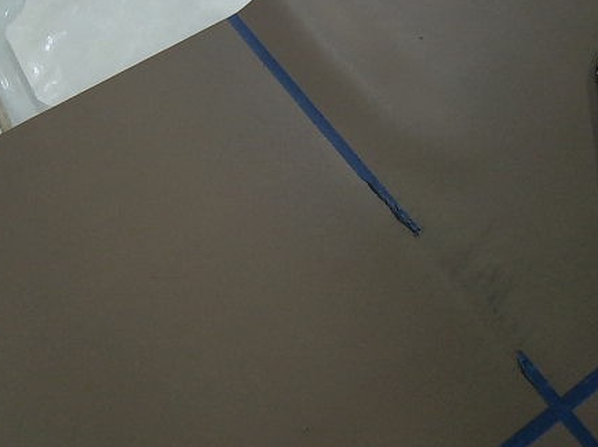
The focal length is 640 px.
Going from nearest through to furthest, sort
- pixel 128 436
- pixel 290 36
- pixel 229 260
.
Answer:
pixel 128 436 < pixel 229 260 < pixel 290 36

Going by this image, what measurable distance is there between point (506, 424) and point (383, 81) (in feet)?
0.903

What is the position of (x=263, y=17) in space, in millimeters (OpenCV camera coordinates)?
(-31, -183, 557)

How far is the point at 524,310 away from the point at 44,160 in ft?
1.228

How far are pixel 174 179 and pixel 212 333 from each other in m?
0.126

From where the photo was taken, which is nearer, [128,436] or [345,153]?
[128,436]

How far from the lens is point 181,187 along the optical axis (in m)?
0.489

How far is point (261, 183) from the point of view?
49.0 cm

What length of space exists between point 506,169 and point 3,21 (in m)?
0.548

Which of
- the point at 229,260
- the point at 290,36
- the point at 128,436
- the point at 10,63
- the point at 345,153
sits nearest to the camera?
the point at 128,436

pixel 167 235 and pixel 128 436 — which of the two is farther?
pixel 167 235

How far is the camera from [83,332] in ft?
1.450

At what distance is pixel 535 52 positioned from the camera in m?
0.544

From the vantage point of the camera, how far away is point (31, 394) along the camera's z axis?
1.393 feet

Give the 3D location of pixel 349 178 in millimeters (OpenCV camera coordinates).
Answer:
(38, -35, 493)

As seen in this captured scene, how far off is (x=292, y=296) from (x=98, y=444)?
0.159 m

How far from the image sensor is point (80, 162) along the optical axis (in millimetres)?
496

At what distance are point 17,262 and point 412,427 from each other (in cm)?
29.9

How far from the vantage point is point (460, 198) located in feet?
1.598

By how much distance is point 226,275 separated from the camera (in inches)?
18.11

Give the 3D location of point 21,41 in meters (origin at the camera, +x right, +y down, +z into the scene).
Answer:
(-0.299, -0.196, 0.668)

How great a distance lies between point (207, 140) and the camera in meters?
0.506
